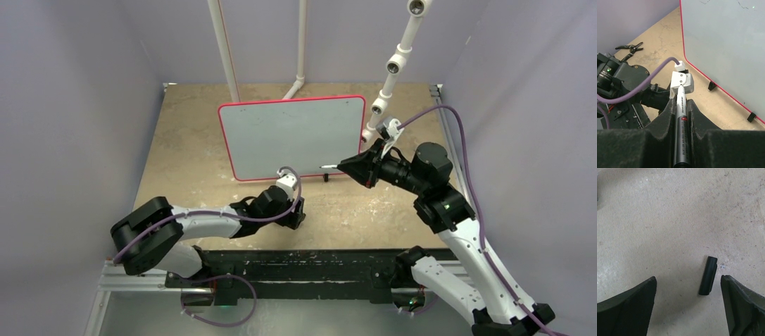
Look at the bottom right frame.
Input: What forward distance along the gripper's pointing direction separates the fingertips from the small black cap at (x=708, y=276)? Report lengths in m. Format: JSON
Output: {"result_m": 0.010}
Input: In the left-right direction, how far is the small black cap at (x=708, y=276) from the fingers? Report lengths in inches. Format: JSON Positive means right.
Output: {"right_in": 0.7}
